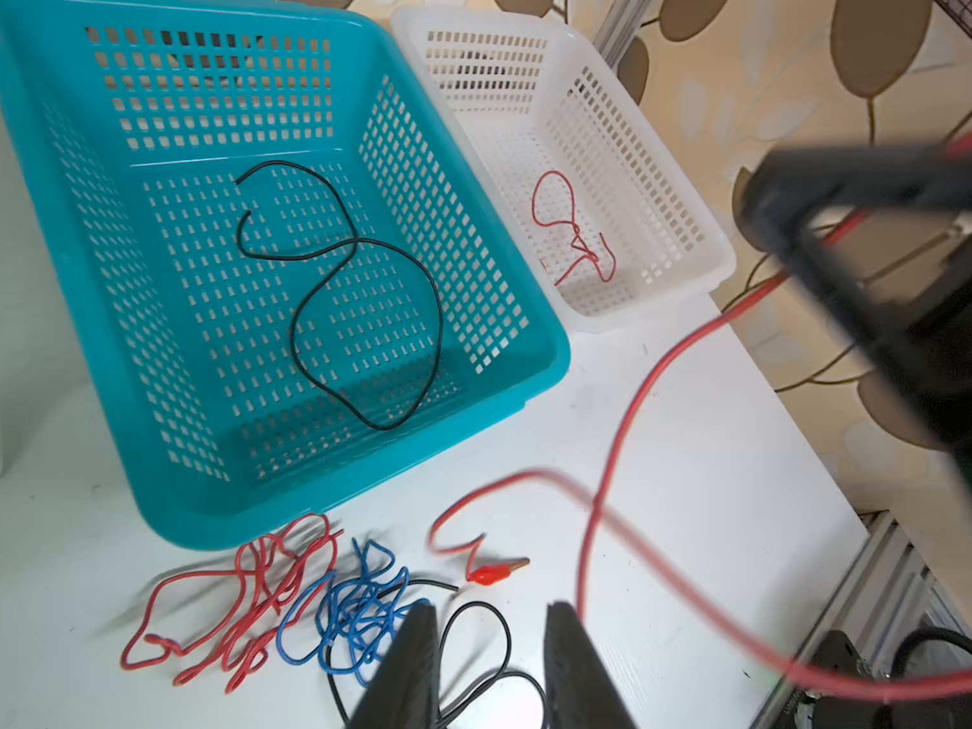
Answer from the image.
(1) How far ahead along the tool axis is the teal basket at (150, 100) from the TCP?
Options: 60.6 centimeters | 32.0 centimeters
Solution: 32.0 centimeters
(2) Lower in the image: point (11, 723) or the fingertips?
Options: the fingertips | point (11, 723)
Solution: point (11, 723)
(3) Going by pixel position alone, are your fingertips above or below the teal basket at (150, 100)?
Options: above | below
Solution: below
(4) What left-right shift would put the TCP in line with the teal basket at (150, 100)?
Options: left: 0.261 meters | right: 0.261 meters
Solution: left: 0.261 meters
